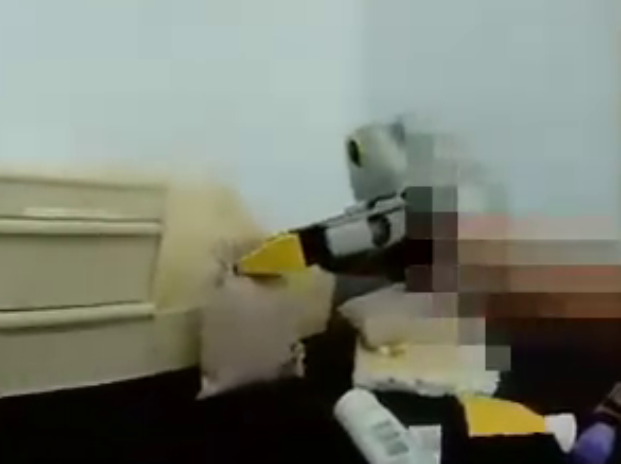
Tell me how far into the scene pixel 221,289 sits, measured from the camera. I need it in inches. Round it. 12
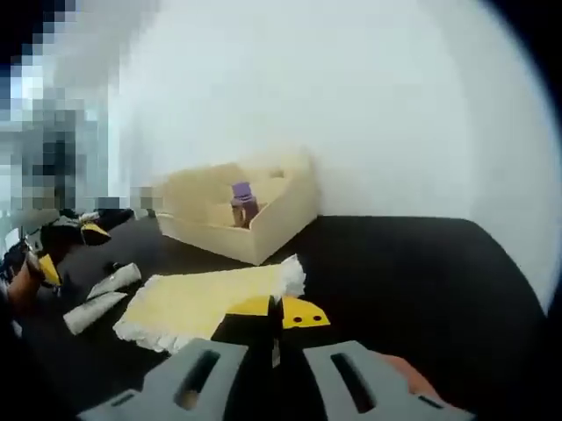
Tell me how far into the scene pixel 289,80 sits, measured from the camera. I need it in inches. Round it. 14
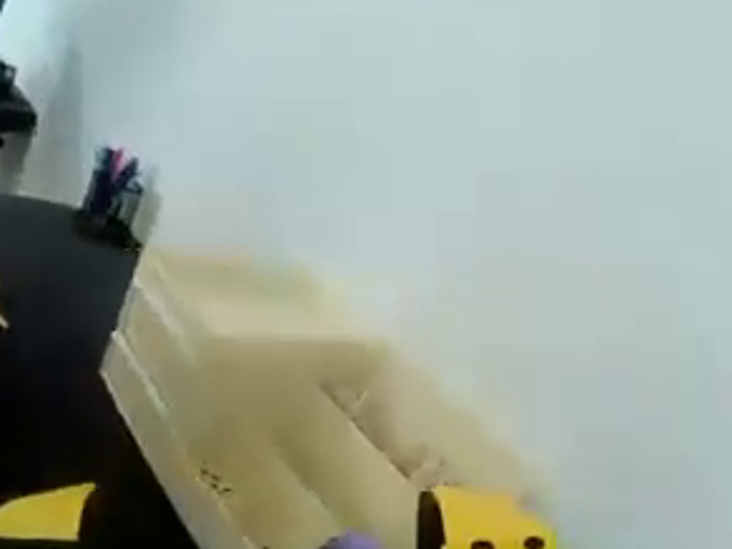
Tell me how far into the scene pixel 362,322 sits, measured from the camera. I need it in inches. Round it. 22
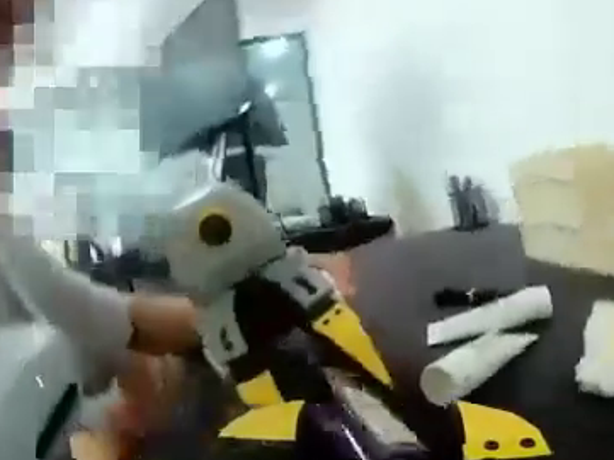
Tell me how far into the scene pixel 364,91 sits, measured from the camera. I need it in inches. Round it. 63
